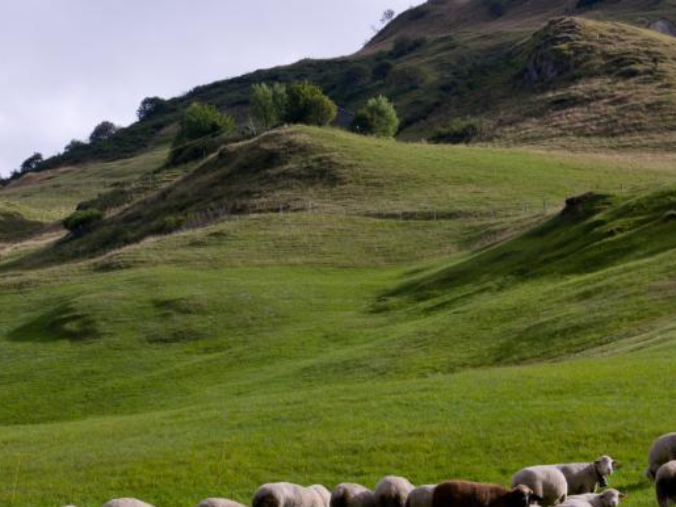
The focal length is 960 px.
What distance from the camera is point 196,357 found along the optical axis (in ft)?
207

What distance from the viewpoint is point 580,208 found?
7929cm

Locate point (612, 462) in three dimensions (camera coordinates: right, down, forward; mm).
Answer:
(6659, 5089, 23565)

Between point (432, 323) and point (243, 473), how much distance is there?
107ft

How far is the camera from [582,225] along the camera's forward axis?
7594cm

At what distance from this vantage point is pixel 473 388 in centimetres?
3800

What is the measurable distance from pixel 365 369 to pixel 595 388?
18742mm

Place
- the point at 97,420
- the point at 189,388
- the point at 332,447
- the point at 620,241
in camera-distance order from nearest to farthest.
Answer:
1. the point at 332,447
2. the point at 97,420
3. the point at 189,388
4. the point at 620,241

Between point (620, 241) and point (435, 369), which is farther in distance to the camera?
point (620, 241)

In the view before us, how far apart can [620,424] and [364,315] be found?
136 feet

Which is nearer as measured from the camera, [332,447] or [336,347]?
[332,447]

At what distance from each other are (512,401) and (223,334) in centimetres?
3708

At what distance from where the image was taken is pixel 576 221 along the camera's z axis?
77696 millimetres

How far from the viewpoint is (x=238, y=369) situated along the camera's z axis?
58.4 meters

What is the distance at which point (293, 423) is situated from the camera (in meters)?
35.6

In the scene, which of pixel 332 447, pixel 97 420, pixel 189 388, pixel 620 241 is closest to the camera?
pixel 332 447

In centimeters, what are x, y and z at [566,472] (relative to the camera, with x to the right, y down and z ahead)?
(556, 533, 2360)

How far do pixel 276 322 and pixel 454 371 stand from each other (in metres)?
23.8

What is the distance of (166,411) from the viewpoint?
46117 mm

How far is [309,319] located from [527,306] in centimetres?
1814

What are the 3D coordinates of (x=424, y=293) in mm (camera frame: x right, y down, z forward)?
(6549, 3041, 73232)

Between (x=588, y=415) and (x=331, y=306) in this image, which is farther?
(x=331, y=306)

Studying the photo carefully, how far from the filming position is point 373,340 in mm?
61021
